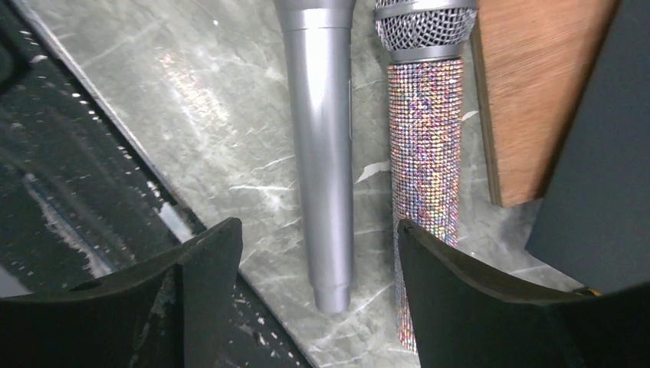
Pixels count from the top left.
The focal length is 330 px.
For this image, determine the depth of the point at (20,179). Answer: about 20.3 centimeters
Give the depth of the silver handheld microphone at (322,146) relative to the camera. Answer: about 17.9 centimeters
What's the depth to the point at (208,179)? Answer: about 21.4 centimeters
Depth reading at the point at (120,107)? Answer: about 19.8 centimeters
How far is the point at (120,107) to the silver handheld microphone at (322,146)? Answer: about 12.5 centimeters
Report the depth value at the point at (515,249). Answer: about 24.1 centimeters
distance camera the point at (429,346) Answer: about 9.9 centimeters
